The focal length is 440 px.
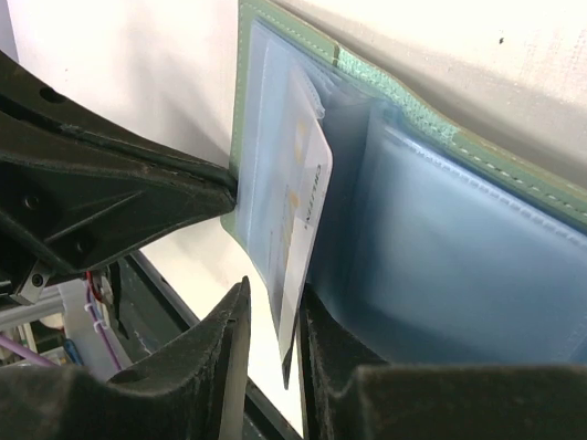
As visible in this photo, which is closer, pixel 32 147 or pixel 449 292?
pixel 449 292

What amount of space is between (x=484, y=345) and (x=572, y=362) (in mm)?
19

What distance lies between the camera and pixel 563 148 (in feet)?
0.292

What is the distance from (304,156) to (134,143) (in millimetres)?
83

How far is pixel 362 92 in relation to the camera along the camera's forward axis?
11.6 cm

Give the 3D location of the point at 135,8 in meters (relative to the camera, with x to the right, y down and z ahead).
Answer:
(-0.087, -0.116, 0.240)

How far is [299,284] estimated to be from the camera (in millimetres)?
129

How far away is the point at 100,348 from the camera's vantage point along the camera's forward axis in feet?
1.888

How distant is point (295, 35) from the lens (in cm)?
13.2

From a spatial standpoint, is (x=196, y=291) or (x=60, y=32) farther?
(x=60, y=32)

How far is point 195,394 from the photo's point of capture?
2.72 inches

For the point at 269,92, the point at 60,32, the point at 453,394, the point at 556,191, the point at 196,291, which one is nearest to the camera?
the point at 453,394

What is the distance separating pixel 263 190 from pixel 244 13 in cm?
6.2

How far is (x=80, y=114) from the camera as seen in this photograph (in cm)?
17.3

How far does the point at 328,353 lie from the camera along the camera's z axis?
8.5 centimetres

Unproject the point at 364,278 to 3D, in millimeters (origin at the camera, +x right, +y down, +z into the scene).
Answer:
(22, 18, 133)

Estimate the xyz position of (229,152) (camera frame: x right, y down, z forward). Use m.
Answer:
(-0.029, -0.030, 0.195)

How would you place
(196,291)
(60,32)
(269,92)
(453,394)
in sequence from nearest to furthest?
(453,394) < (269,92) < (196,291) < (60,32)

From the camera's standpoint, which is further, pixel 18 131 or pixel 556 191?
pixel 18 131

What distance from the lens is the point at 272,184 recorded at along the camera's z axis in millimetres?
155

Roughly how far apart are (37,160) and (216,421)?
12.0 centimetres

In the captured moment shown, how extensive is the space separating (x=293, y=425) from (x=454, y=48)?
0.578 feet

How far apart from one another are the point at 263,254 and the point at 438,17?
10.4 centimetres
